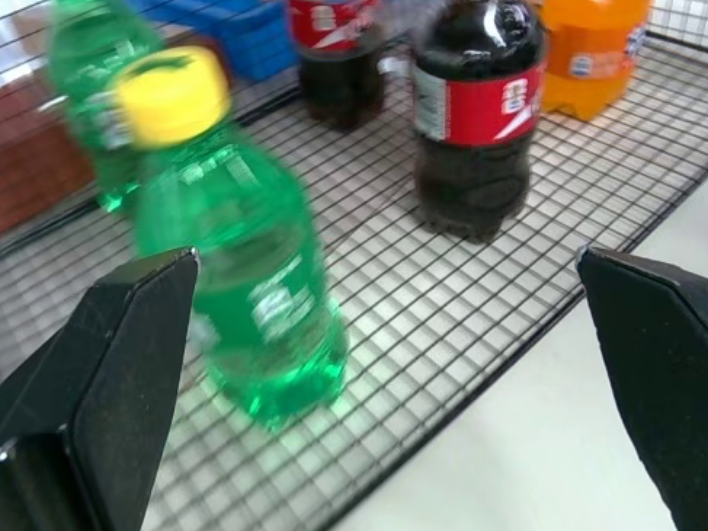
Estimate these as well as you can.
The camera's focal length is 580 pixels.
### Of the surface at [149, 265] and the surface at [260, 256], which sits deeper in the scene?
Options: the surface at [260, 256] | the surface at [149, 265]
the surface at [260, 256]

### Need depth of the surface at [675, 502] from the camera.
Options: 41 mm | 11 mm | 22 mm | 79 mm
79 mm

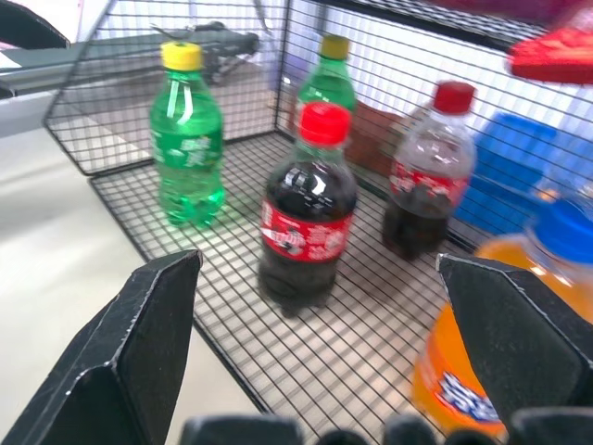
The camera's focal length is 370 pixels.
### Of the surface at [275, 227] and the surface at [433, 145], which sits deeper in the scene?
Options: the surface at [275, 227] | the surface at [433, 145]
the surface at [433, 145]

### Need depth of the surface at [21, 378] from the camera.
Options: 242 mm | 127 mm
242 mm

